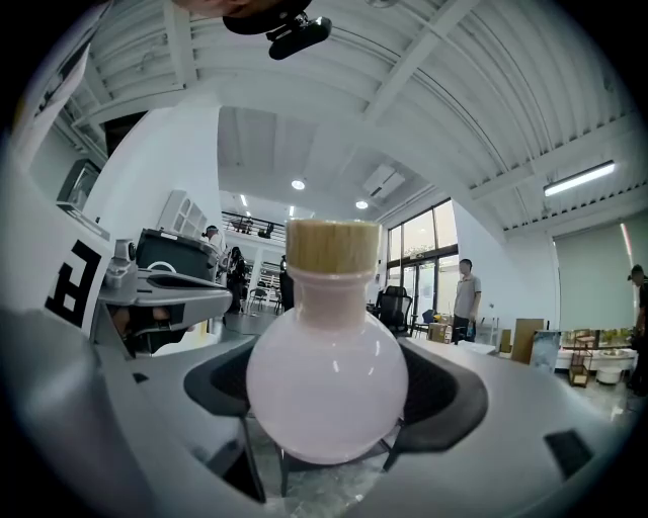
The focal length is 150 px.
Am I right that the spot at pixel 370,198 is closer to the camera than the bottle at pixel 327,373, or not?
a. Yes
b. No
b
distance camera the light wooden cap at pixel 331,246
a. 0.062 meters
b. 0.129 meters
a
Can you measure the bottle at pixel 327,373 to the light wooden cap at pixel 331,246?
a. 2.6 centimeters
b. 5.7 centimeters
b
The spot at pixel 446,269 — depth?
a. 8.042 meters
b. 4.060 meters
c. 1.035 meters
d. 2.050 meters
b
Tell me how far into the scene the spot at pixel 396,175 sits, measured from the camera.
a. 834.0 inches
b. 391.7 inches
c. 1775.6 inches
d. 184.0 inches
d
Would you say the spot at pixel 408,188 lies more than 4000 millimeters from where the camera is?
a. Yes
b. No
a
